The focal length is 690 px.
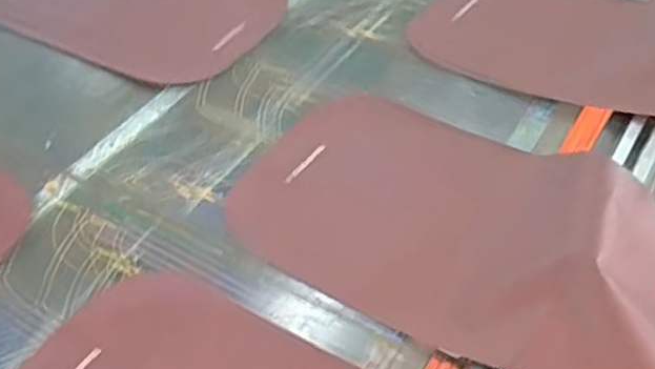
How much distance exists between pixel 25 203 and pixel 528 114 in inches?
31.33

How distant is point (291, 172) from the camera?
1.024 m

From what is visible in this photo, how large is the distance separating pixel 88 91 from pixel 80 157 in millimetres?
161

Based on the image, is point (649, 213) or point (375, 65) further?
point (375, 65)

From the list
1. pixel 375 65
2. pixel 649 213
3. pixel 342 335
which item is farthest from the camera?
pixel 375 65

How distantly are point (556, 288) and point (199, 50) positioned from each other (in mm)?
968

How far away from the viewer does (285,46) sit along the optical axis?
1.249 metres

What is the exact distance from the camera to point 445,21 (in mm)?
1338

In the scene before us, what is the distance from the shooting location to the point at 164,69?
151.5cm

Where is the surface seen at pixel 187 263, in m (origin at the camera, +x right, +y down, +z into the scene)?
(-0.187, 0.105, 0.889)

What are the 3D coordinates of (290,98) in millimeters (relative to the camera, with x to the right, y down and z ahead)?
(-64, -137, 1131)

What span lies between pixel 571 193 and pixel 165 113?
625mm

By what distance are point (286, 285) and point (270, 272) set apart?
0.030 metres

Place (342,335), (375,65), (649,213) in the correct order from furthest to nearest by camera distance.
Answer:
(375,65), (649,213), (342,335)

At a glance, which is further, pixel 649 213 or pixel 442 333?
pixel 649 213

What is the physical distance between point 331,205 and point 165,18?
728 millimetres

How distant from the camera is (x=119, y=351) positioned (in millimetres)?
796

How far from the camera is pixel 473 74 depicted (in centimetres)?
125.6

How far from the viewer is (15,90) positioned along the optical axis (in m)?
1.151

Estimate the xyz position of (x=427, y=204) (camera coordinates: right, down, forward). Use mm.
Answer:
(135, 31, 984)

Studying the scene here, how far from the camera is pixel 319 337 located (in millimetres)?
827

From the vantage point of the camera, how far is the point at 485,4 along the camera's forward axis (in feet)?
4.490

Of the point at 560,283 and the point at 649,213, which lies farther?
the point at 649,213
